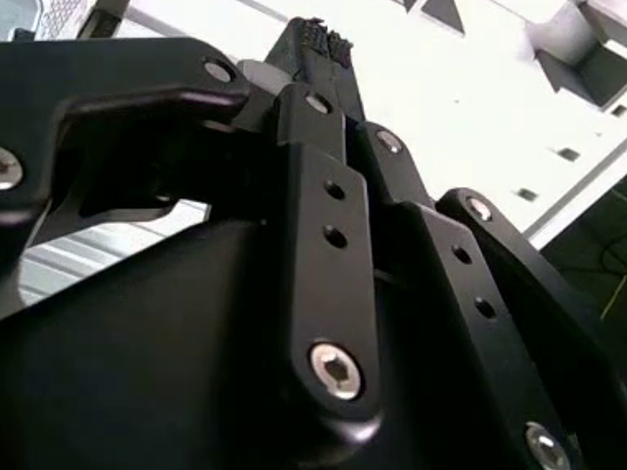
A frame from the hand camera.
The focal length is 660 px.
Query: Report the depth value at point <356, 454>. (in meters) No need to be exact.
Result: 0.08 metres
Query: What's the distance from my viewpoint to point <413, 437> (meters)? No need to be exact.
Result: 0.08 metres
Query: Quick one: depth of point <352, 411> (meters)? No need to be exact.
Result: 0.07 metres
Query: Taking depth into account, what's the distance between point <356, 454> and point <413, 216> (meters)? No need to be exact.
Result: 0.05 metres
Query: Point <352, 411> from point <502, 161>, distance (meters)? No need to be exact.
Result: 0.39 metres
Query: Which one is closer up, point <502, 161> or point <252, 237>?
Result: Point <252, 237>
Query: How far is point <413, 216> from me, looking through this camera (meters)? No need to be exact.
Result: 0.11 metres
